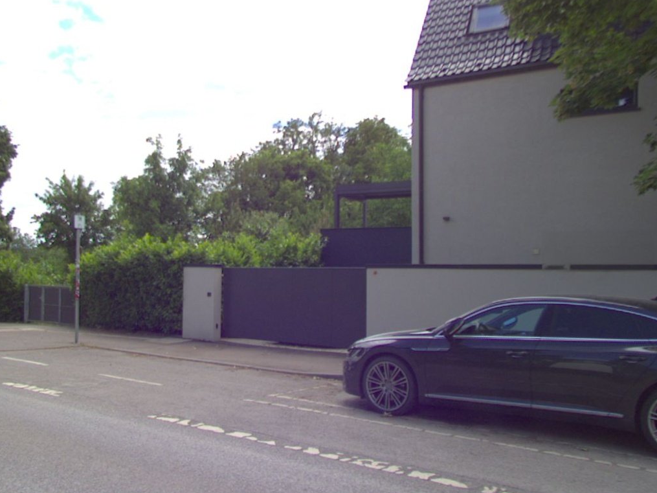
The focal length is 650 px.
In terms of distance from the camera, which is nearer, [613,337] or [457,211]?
[613,337]

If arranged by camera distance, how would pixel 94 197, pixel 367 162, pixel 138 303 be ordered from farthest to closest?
pixel 367 162, pixel 94 197, pixel 138 303

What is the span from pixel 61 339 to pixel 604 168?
13113 millimetres

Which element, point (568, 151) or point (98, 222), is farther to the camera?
point (98, 222)

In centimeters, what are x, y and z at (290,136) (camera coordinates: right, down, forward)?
(-458, -1250, 7576)

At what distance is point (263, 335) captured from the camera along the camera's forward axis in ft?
47.6

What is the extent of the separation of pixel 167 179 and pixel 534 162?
34.6 metres

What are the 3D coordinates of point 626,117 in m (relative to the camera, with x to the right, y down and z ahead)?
(6.29, -2.68, 15.02)

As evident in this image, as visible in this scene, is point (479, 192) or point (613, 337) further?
point (479, 192)

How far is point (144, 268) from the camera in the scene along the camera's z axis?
662 inches

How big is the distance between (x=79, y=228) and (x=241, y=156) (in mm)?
47790

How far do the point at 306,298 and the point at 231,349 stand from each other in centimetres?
198

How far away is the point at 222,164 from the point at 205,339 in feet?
154

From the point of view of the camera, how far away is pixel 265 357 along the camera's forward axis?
12.6 meters

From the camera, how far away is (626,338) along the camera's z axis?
21.0 feet

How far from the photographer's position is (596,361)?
642cm

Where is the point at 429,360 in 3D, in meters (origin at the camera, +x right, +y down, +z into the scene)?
(1.07, 1.21, 7.26)

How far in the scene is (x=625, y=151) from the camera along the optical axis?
15.0 m

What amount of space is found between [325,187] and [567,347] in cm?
5792

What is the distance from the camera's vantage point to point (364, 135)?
7736 cm

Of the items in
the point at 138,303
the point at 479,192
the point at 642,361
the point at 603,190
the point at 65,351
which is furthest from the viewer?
the point at 138,303

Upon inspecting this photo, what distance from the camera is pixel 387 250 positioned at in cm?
2157

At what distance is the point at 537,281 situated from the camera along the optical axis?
36.3 feet
